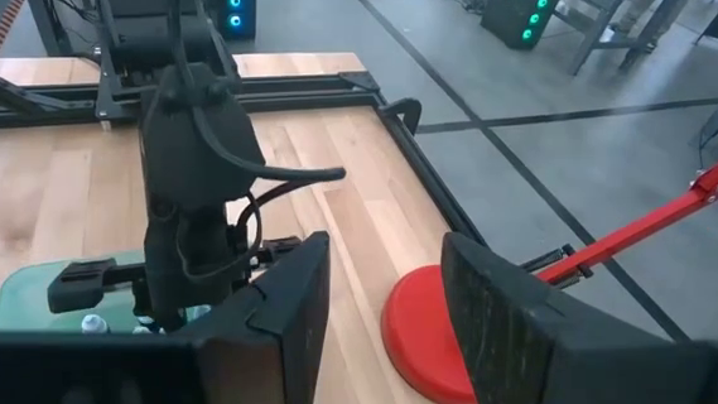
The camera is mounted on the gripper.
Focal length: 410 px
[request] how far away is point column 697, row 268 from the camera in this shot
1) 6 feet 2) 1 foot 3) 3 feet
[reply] 1
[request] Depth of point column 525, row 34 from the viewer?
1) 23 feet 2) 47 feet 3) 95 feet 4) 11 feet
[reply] 4
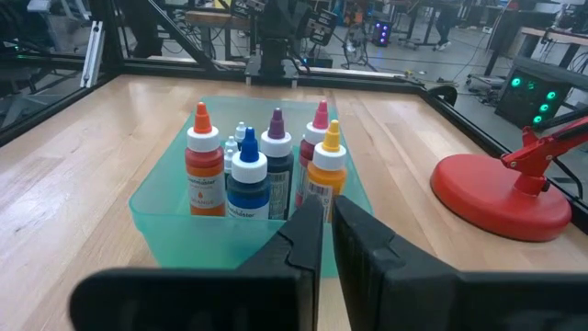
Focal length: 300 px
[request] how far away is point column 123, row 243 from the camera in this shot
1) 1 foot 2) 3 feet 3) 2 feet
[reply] 1
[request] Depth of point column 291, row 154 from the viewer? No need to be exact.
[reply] 1 foot
